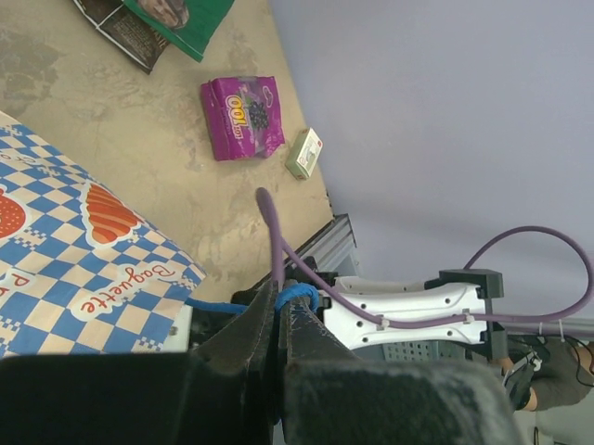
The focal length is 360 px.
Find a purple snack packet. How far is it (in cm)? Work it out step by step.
Position in the image: (242, 106)
Edges: (237, 78), (247, 156)
Size in the image = sqrt((247 - 237)^2 + (156 - 78)^2) = 79 px
Actual size ≈ 13.1 cm
Distance = focal length * actual size / size in the image = 360 * 13.1 / 79 = 59.7 cm
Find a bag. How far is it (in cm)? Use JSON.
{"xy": [94, 282], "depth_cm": 18.9}
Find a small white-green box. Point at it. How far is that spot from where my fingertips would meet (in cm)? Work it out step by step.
Where the fingertips would meet: at (281, 286), depth ≈ 14.8 cm
Small white-green box: at (306, 148), depth ≈ 79.9 cm
Ahead = object depth - fingertip depth = 79.9 - 14.8 = 65.1 cm
Right of the fingertips ≈ 1.9 cm
Down from the fingertips ≈ -19.5 cm
Distance = sqrt(ahead^2 + right^2 + down^2) = sqrt(65.1^2 + 1.9^2 + (-19.5)^2) = 68.0 cm
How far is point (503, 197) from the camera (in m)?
0.732
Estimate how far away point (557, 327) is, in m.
0.746
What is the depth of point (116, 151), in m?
0.497
